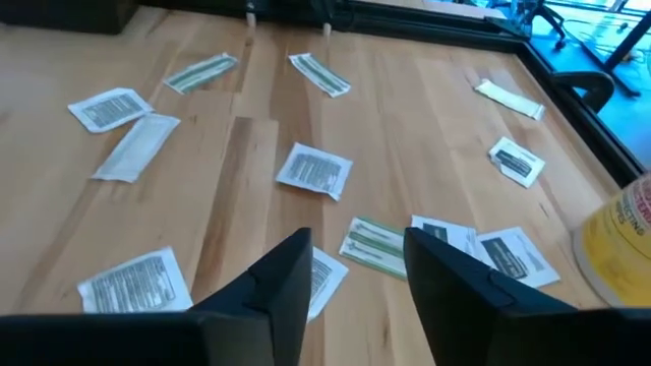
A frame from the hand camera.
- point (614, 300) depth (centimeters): 25.0
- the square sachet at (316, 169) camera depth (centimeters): 30.0
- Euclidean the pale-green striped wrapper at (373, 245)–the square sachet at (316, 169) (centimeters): 8.7
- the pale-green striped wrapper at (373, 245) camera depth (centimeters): 25.9
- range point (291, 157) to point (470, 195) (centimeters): 17.2
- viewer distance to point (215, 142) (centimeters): 30.6
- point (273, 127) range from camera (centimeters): 33.2
